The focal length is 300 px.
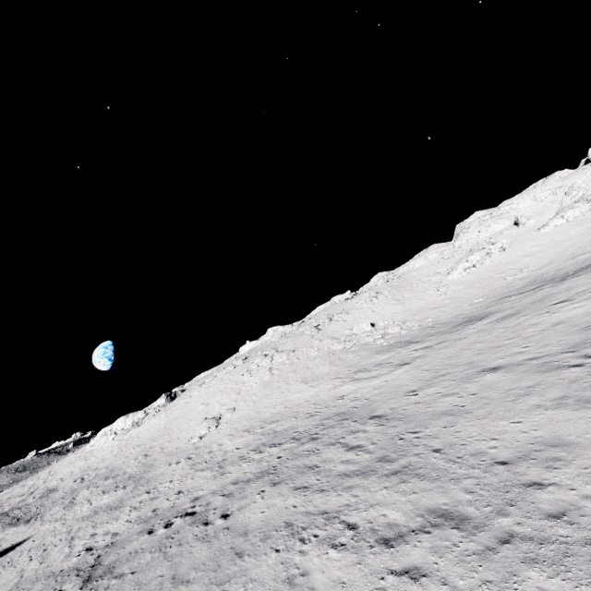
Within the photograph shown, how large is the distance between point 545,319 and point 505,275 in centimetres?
2353

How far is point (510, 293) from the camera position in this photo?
3169 centimetres

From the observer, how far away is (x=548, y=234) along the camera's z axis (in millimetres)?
43969

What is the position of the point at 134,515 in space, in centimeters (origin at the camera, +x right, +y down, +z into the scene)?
(-994, 1359, 1823)

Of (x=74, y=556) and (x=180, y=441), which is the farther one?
(x=180, y=441)

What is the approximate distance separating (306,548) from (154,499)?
50.4ft

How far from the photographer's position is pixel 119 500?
73.0 feet

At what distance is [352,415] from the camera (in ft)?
59.0

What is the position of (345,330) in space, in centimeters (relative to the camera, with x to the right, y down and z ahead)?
(692, 476, 4062)

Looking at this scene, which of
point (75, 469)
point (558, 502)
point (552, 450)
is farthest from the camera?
point (75, 469)

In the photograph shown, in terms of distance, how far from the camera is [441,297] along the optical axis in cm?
4066

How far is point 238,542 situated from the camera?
1065cm

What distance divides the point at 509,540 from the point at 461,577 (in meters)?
1.46

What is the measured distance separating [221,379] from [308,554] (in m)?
38.2

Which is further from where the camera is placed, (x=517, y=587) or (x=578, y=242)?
(x=578, y=242)

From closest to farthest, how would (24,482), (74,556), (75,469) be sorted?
1. (74,556)
2. (75,469)
3. (24,482)

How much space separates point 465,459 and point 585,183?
66.0m

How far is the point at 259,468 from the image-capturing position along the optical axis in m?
16.5

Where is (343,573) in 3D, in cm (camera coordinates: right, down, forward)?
(125, 719, 763)

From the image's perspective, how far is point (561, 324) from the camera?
56.2ft

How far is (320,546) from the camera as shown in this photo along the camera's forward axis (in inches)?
348

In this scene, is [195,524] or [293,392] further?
[293,392]

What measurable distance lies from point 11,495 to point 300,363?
4240 cm
